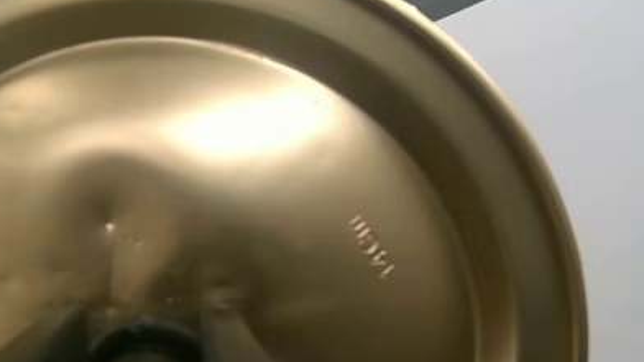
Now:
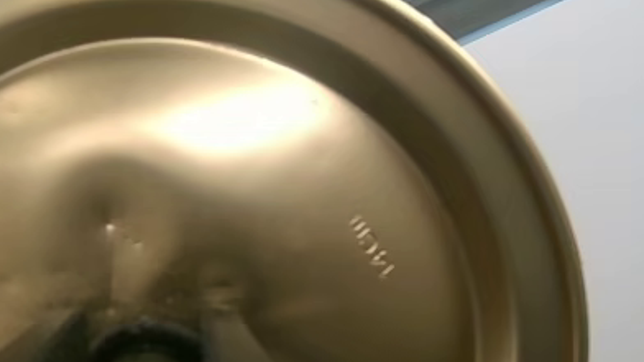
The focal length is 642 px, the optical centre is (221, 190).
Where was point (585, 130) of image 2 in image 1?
[552, 115]
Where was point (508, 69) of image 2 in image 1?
[477, 50]
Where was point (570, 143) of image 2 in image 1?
[537, 128]
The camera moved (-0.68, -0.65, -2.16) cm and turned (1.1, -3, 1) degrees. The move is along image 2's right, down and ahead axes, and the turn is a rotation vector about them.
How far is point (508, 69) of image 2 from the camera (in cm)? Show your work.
Same point in image 1: (477, 50)
Lens distortion: small
With the camera's turn undone = (477, 50) rotated by (-1.1, 3, -1) degrees = (513, 55)
Shift in y = 55 - 69 = -14 px
Pixels from centre = 55 - 190 = -135 px
Depth = (focal length × move down - pixels from centre × move ahead) / shift = (642 × (-0.65) - (-135) × (-2.16)) / (-14) = (-417.3 - 291.6) / (-14) = -708.9 / (-14) = 50.6 cm
